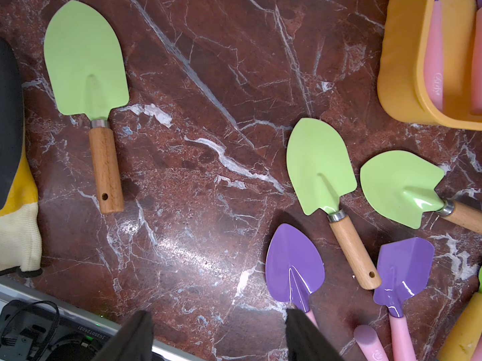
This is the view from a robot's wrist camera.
**In the wrist cam, what up/down offset separates the end effector's pointing axis from the black box at (12, 325)? Measure in cm. No need to be exact. Tell me briefly.**
15 centimeters down relative to the gripper axis.

**Tell me the distance between the camera and the black box at (12, 325). Measure in cm. No need to be exact. Tell me briefly.**
25 centimeters, roughly.

**What lateral offset do the fingertips have to make up to be aligned with the black box at (12, 325)? Measure in cm. No need to be exact. Tell me briefly.**
Close to 23 centimeters left.

